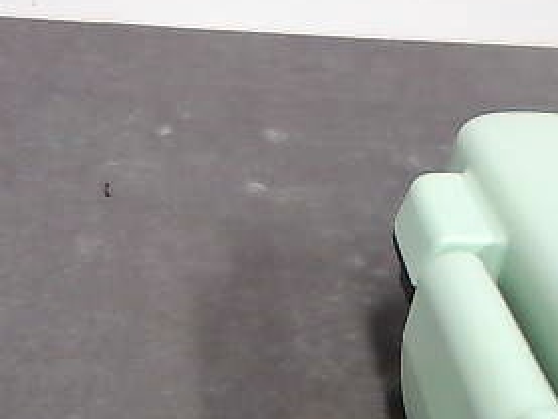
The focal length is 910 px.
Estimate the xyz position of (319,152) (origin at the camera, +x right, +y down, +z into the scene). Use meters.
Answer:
(0.023, -0.032, 0.526)

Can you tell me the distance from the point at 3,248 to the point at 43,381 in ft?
0.32

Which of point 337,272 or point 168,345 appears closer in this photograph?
point 168,345

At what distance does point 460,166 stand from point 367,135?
0.22 m

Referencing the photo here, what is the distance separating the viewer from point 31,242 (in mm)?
405

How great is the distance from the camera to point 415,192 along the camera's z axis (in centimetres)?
31.2

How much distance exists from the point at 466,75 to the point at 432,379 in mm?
437

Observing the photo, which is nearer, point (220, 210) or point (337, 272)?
point (337, 272)

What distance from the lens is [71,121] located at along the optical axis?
1.738 feet

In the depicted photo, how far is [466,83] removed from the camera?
657 millimetres

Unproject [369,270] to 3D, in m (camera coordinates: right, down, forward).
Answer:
(0.041, 0.028, 0.412)

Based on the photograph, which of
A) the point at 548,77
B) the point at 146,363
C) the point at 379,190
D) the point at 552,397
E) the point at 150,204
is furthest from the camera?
the point at 548,77

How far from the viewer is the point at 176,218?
438 millimetres

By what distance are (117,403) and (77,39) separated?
409 mm

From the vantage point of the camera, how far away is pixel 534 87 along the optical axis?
66.0 cm

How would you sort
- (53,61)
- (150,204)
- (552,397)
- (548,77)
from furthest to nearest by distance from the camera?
(548,77) > (53,61) > (150,204) > (552,397)

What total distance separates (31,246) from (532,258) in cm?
22.7

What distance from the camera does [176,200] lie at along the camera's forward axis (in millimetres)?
456

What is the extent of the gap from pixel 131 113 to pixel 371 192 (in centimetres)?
15.9

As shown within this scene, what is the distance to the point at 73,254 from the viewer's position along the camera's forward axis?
40.0 centimetres

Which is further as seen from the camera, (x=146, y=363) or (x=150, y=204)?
(x=150, y=204)

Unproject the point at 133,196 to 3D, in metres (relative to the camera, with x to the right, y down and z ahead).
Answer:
(-0.072, -0.006, 0.456)

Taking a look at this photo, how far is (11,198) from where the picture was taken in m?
0.44
